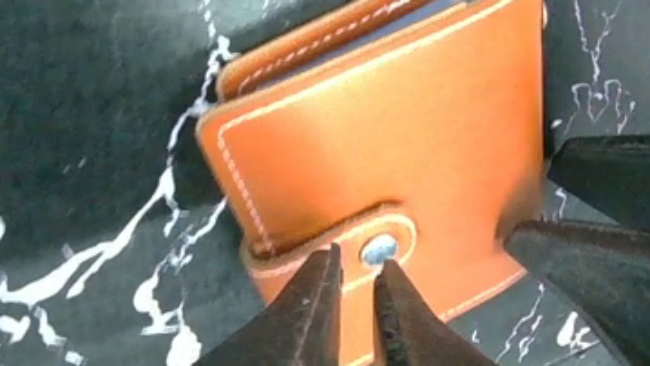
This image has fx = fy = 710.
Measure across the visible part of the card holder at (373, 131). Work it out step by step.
Real size: about 7.7 cm
Edge pixels: (242, 239), (540, 97)
Apparent size = sqrt((540 - 242)^2 + (239 - 97)^2) = 330 px
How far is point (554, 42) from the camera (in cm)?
18.2
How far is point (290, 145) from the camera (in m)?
0.138
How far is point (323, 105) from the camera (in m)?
0.135
